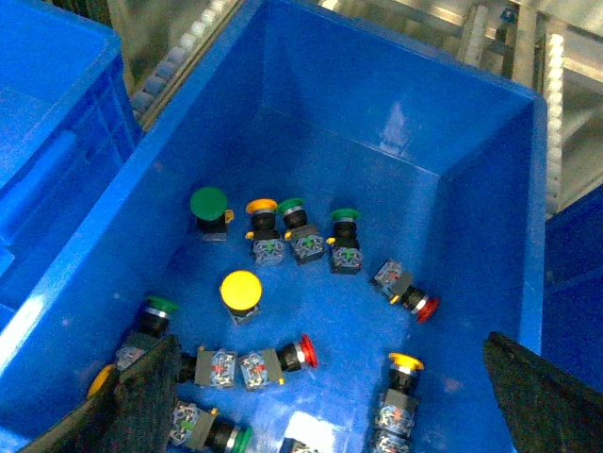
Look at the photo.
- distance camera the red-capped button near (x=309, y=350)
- ~14.1 inches.
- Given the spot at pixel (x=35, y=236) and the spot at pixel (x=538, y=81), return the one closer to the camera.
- The spot at pixel (x=35, y=236).
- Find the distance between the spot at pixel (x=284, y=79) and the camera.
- ~19.1 inches.
